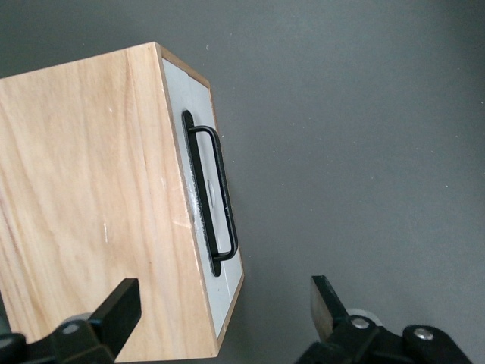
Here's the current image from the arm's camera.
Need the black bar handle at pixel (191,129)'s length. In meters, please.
0.167 m
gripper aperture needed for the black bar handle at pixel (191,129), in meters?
0.036 m
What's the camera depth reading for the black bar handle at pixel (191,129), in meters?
0.341 m
